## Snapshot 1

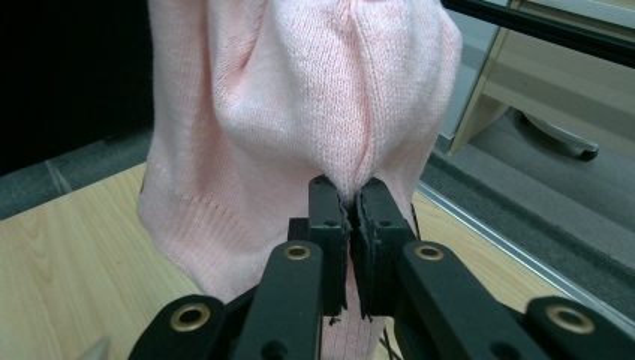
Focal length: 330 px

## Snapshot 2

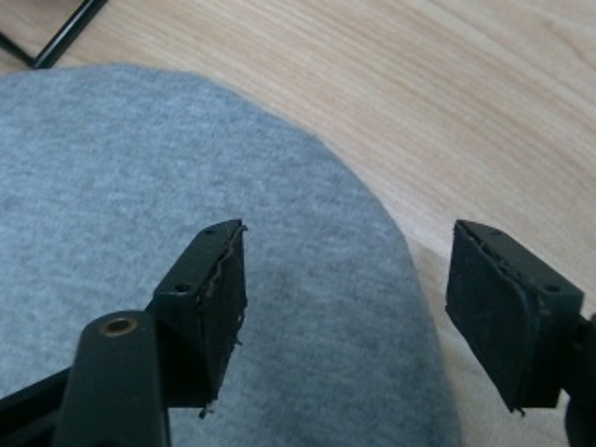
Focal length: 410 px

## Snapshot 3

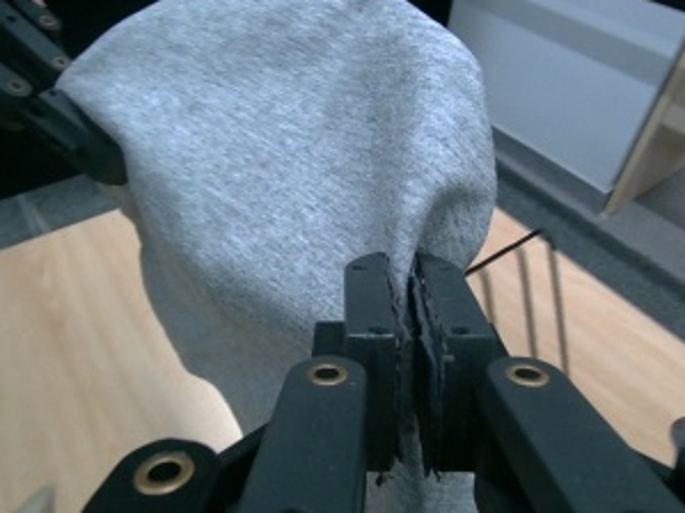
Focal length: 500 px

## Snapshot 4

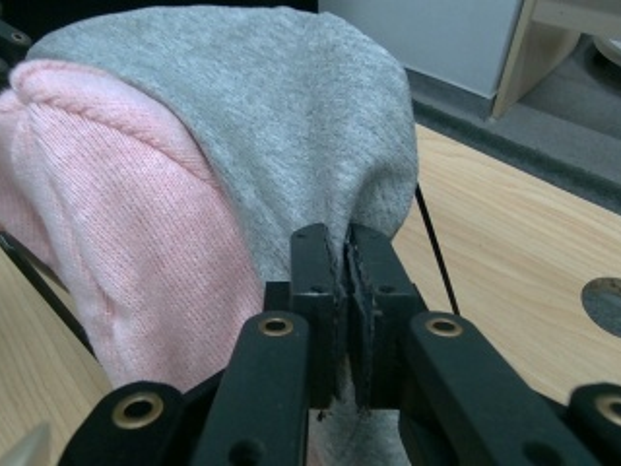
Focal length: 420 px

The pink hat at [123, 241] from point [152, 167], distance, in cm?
2.2
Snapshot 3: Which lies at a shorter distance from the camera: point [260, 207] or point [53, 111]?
point [260, 207]
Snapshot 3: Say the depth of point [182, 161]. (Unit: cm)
17.0
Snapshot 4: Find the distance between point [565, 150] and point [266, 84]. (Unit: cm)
138.5
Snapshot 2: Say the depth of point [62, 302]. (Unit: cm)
12.7
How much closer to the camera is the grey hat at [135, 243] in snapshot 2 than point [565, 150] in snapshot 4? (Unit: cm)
114.6
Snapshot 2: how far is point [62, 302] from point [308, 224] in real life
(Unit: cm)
7.9
